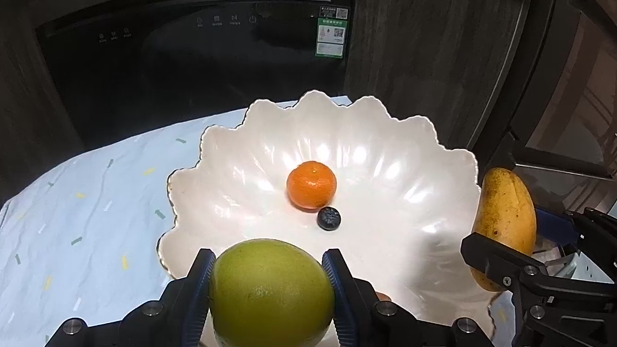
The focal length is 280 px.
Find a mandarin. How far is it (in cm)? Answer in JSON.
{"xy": [311, 185], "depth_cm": 24.5}
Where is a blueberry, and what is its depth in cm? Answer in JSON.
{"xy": [328, 218], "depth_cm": 24.4}
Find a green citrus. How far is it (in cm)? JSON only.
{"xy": [272, 298], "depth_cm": 7.7}
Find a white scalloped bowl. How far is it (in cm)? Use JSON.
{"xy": [226, 188], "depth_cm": 25.4}
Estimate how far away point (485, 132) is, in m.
0.464
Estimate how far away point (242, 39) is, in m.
0.398
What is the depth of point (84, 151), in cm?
60.0
